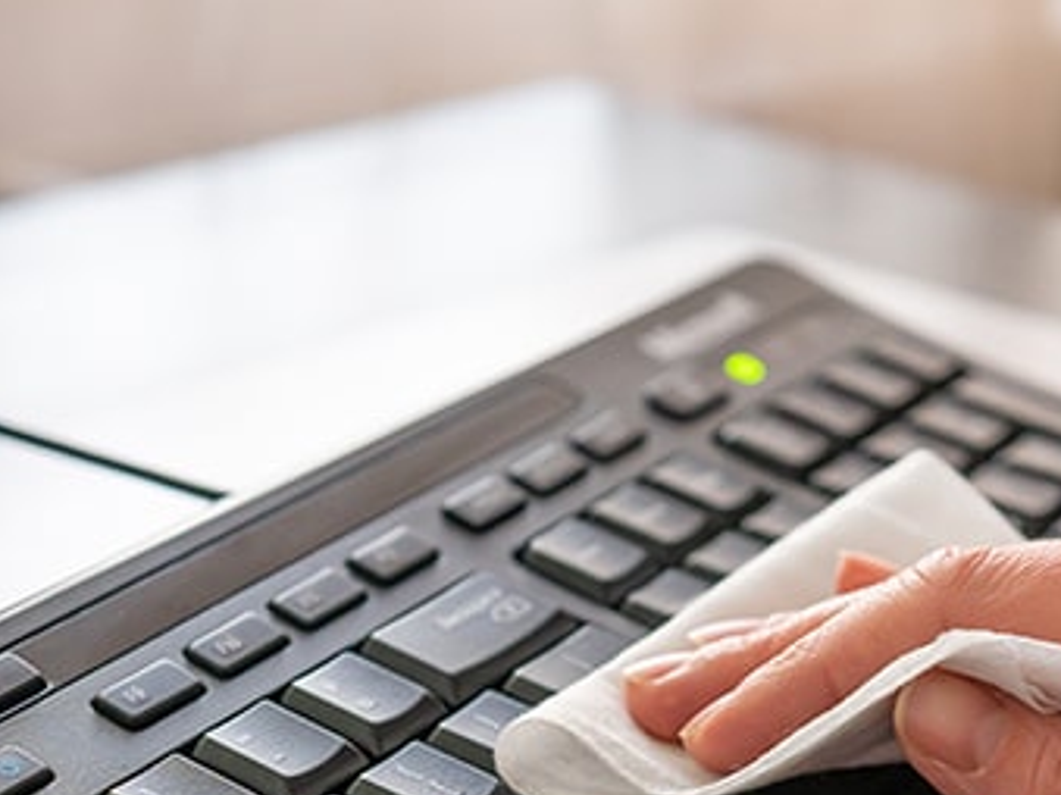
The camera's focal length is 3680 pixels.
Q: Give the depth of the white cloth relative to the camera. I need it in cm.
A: The white cloth lies at roughly 66.5 cm from the camera.
